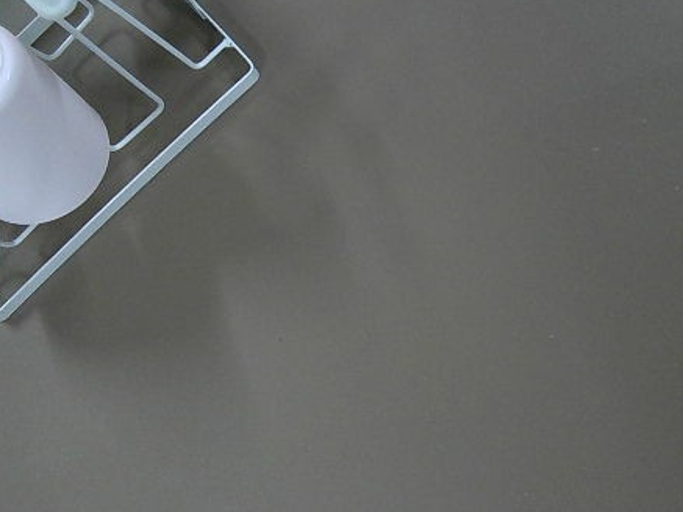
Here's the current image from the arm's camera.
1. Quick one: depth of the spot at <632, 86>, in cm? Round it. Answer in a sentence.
I'd say 42 cm.
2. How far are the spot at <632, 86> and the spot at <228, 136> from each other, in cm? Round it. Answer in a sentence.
They're about 24 cm apart.
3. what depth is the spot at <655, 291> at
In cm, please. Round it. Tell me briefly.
Roughly 41 cm.
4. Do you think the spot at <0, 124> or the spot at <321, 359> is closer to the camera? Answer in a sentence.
That's the spot at <0, 124>.
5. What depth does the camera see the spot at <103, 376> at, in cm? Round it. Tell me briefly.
Somewhere near 44 cm.
